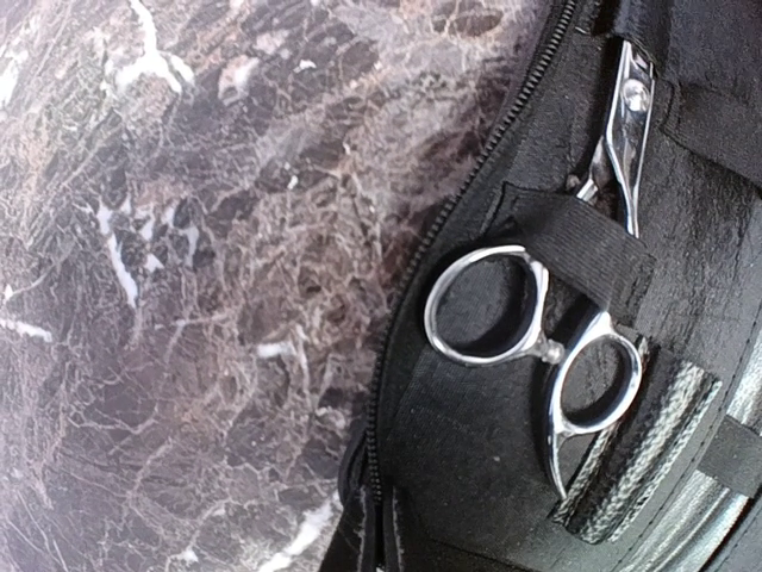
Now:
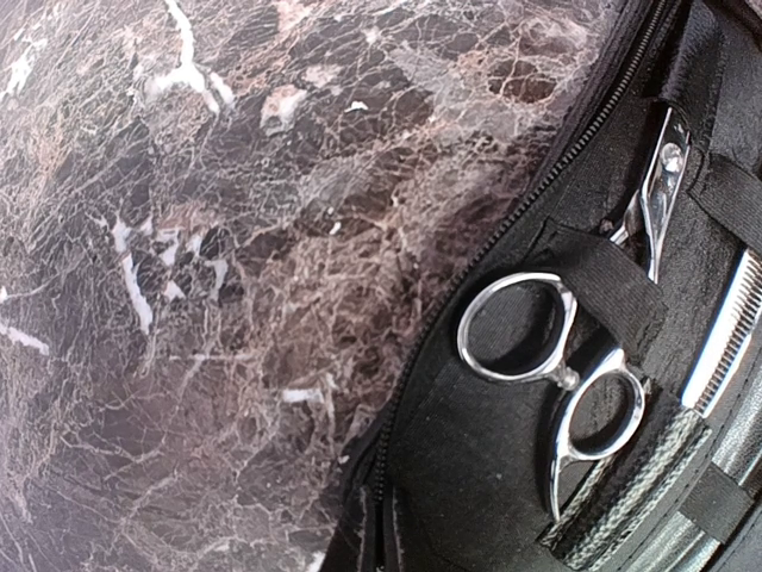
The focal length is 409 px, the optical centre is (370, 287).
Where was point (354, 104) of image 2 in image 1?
[302, 63]
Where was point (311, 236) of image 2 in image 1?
[271, 193]
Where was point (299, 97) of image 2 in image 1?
[251, 65]
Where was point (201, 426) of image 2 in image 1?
[188, 389]
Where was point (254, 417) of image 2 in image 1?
[233, 376]
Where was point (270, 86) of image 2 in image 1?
[225, 59]
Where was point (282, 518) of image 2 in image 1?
[270, 477]
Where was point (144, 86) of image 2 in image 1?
[115, 79]
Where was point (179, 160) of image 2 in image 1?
[149, 141]
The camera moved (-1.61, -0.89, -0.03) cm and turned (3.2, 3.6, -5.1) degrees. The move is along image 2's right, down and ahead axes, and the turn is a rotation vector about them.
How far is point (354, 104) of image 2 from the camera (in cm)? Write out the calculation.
Same point in image 1: (302, 63)
Lens distortion: too large to triangulate
Depth ≈ 10.8 cm
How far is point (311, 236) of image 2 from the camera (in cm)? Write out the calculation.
Same point in image 1: (271, 193)
Lens distortion: small
Without the rotation = (271, 193) rotated by (-3.2, -3.6, 5.1) degrees = (253, 206)
Disparity in x = 253 − 311 = -58 px
Pixels from centre = 253 − 370 = -117 px
Depth = (focal length × move right − pixels from centre × move ahead) ÷ disparity = (409 × (-1.61) − (-117) × (-0.03)) ÷ (-58) = (-658.49 − 3.51) ÷ (-58) = -662 ÷ (-58) = 11.4 cm
